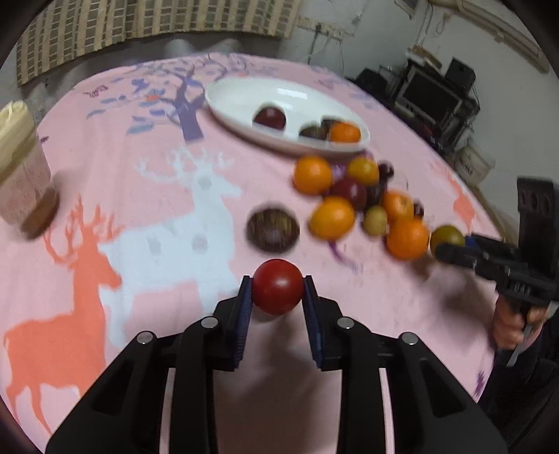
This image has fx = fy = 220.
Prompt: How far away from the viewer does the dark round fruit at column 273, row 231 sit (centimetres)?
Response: The dark round fruit at column 273, row 231 sits about 15.7 centimetres away.

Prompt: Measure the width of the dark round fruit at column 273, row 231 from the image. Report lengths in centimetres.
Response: 4.1 centimetres wide.

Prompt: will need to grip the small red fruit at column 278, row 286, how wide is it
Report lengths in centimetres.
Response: 2.8 centimetres or so.

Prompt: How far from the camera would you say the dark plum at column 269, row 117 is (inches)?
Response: Depth: 8.8 inches.

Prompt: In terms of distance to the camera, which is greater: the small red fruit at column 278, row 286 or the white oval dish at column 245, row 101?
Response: The white oval dish is further.

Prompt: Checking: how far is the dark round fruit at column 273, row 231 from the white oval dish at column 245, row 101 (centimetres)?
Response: Looks like 26.4 centimetres.

